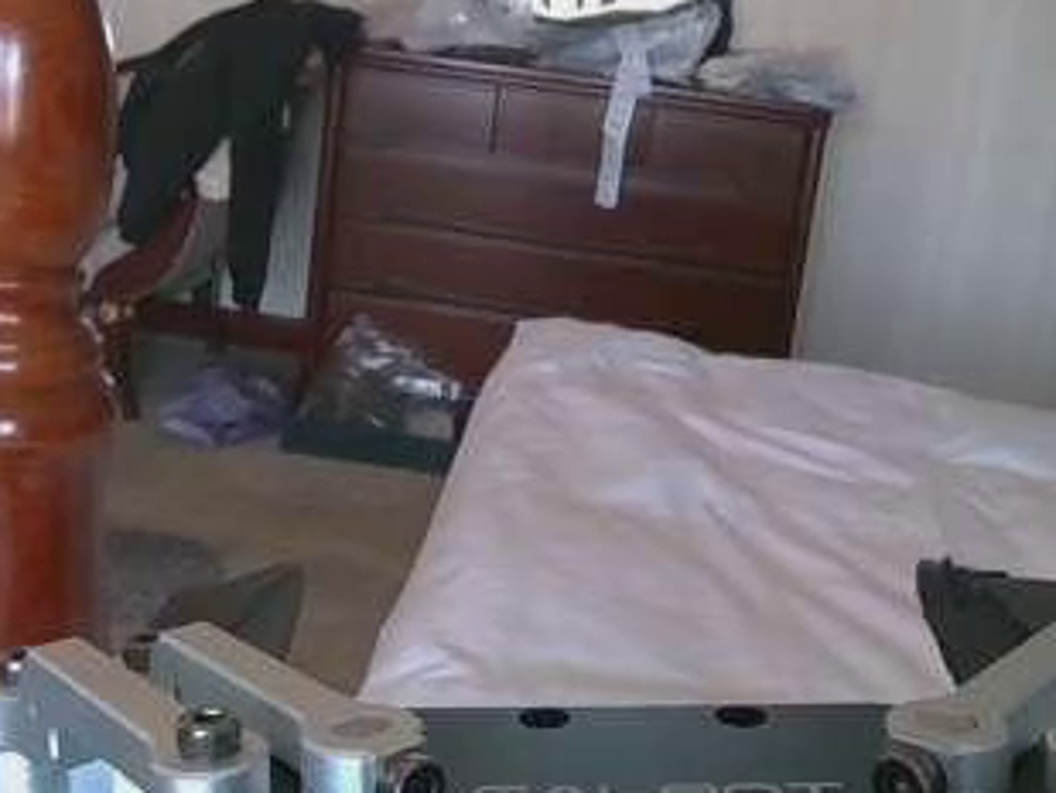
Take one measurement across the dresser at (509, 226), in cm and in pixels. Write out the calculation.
Real span ≈ 115.4 cm
Edge pixels: (318, 201), (800, 264)
Span in pixels = sqrt((800 - 318)^2 + (264 - 201)^2) = 486 px
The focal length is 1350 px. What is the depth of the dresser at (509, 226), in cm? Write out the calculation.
Distance = focal length * real span / span in pixels = 1350 * 115.4 / 486 = 320.6 cm
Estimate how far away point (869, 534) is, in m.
1.186
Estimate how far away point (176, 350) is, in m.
3.499
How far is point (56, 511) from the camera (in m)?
0.625
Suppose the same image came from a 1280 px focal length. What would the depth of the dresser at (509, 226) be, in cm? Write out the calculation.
Distance = focal length * real span / span in pixels = 1280 * 115.4 / 486 = 303.9 cm
